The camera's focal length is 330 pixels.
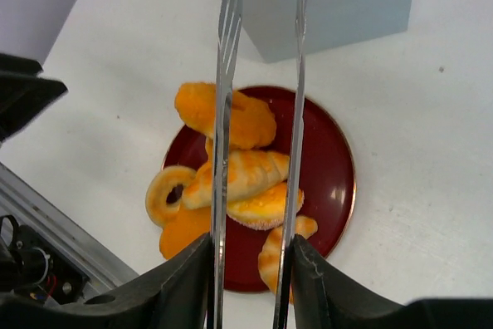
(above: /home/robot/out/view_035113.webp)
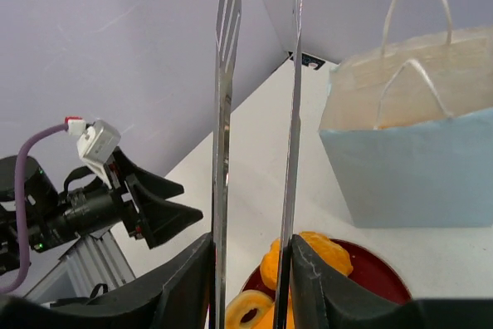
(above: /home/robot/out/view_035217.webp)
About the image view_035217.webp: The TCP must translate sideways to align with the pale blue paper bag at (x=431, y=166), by 0.204 m right.
